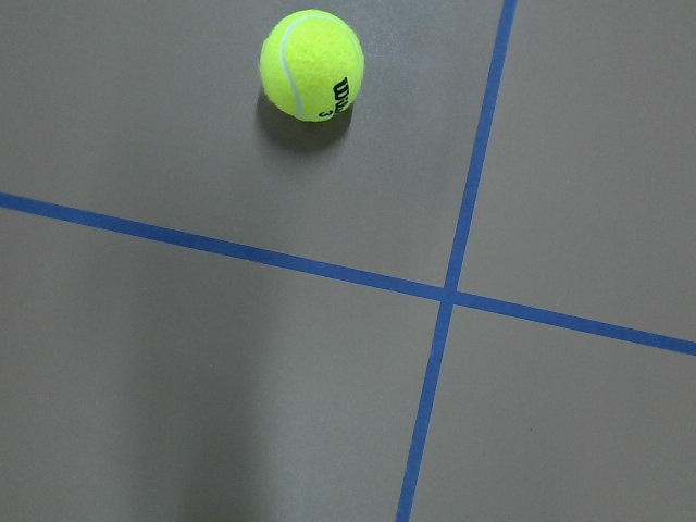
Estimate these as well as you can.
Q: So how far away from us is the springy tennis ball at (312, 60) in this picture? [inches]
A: 12.0 inches
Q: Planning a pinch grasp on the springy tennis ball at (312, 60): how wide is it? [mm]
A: 65 millimeters
